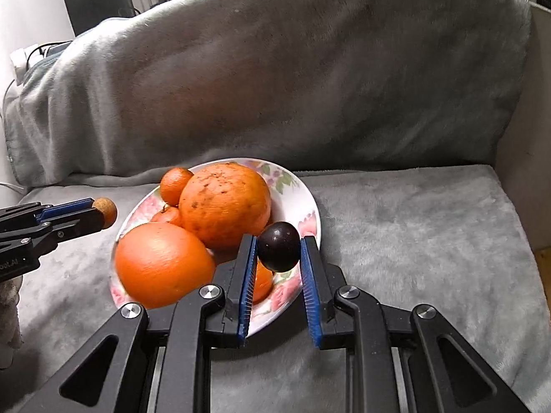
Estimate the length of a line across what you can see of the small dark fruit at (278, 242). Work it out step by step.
Physical size ≈ 2.5 cm
Edge pixels: (278, 221), (278, 272)
Size in pixels = 272 − 221 = 51 px
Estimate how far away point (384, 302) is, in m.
0.145
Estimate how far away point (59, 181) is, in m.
0.352
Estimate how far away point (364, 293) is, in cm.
7.8
